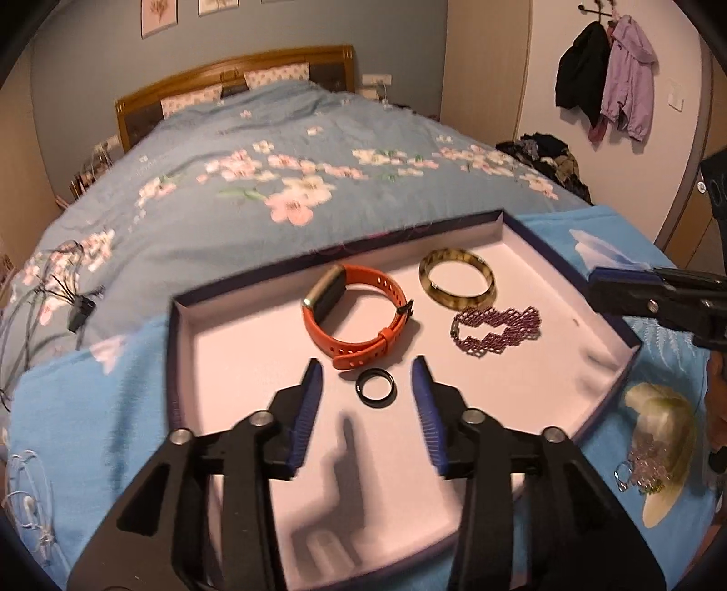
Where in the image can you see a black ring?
(376,388)

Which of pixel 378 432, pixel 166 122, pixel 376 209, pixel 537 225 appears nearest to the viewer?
pixel 378 432

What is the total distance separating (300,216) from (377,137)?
620 millimetres

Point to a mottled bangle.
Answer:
(456, 283)

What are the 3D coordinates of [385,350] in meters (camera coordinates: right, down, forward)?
(0.011, 0.033, 0.157)

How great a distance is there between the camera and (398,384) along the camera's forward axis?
153 mm

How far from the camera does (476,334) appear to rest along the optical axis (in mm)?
178

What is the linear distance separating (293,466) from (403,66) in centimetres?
256.0

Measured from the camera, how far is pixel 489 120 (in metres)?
1.681

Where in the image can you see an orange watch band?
(359, 313)

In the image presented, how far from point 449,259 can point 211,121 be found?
1.493 meters

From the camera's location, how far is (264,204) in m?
0.384

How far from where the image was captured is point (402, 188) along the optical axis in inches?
18.96

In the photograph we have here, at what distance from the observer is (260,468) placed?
0.185ft

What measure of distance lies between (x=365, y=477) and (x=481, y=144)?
1.033 metres

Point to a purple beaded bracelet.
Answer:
[498,330]

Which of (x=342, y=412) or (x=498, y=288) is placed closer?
(x=342, y=412)

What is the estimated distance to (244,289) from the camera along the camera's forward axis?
0.178m

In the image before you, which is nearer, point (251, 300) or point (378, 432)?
point (378, 432)

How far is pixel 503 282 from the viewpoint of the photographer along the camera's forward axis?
21.4 centimetres

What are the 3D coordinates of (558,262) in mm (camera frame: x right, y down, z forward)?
(167, -27, 202)

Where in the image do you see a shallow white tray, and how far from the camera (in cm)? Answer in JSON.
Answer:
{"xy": [217, 345], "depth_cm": 16.6}
